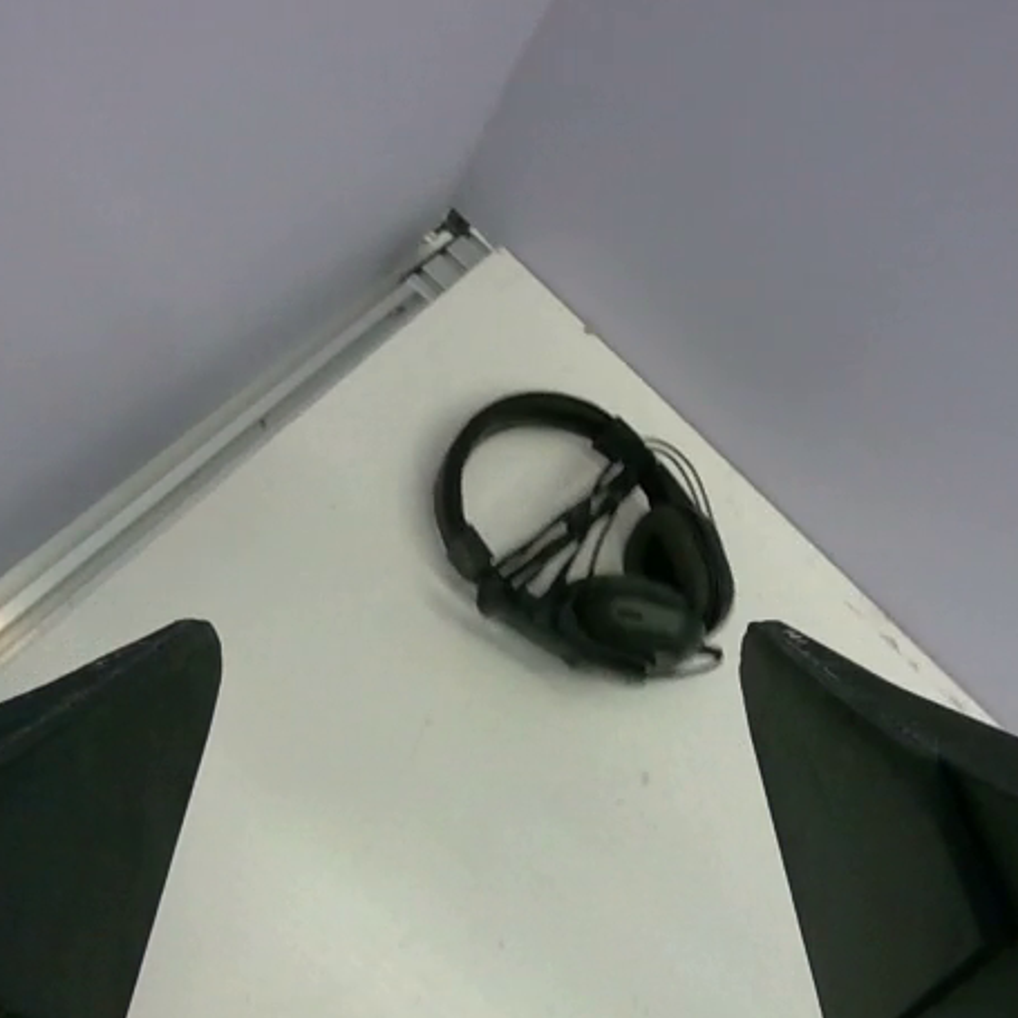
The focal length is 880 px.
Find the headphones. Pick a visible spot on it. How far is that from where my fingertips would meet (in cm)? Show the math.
Where the fingertips would meet: at (477, 638), depth ≈ 14.9 cm
Headphones: at (636, 625), depth ≈ 50.2 cm
Forward = object depth - fingertip depth = 50.2 - 14.9 = 35.3 cm
Right of the fingertips ≈ 7.7 cm
Down from the fingertips ≈ 3.1 cm
Total distance = √(forward² + right² + down²) = √(35.3² + 7.7² + 3.1²) = 36.3 cm
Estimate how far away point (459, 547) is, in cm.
50.9
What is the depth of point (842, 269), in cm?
50.9
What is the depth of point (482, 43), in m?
0.468
